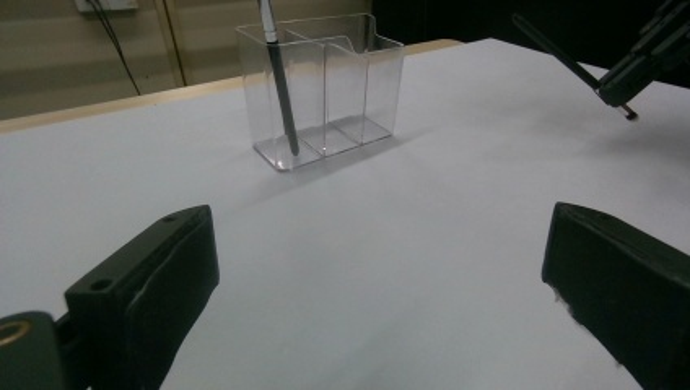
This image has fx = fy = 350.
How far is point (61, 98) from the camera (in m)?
1.155
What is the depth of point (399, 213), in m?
0.254
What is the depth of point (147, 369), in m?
0.062
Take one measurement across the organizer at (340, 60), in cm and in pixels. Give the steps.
True size: about 13.3 cm
Edge pixels: (246, 100), (399, 83)
Size in pixels = sqrt((399 - 246)^2 + (100 - 83)^2) = 154 px
